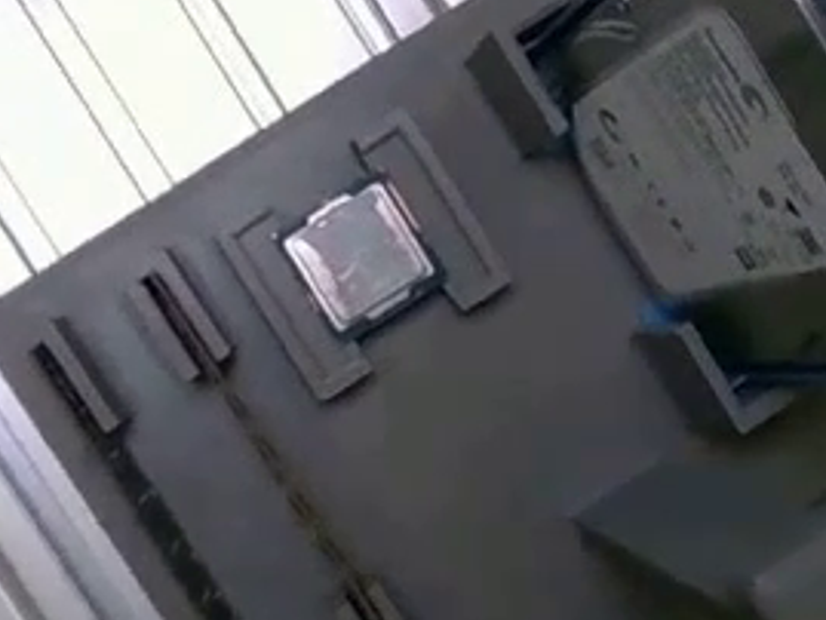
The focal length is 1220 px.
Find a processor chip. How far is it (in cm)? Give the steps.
Pixel: (363, 265)
Edges: (331, 205), (391, 315)
Apparent size = sqrt((391 - 331)^2 + (315 - 205)^2) = 125 px
Actual size: about 3.5 cm
Distance = focal length * actual size / apparent size = 1220 * 3.5 / 125 = 34.2 cm
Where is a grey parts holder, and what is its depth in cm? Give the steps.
Pixel: (342, 511)
Edges: (161, 607), (645, 299)
Apparent size = sqrt((645 - 161)^2 + (607 - 299)^2) = 574 px
Actual size: about 16.6 cm
Distance = focal length * actual size / apparent size = 1220 * 16.6 / 574 = 35.3 cm
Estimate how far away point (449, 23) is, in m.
0.348
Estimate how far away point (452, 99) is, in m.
0.347
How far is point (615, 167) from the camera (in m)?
0.319
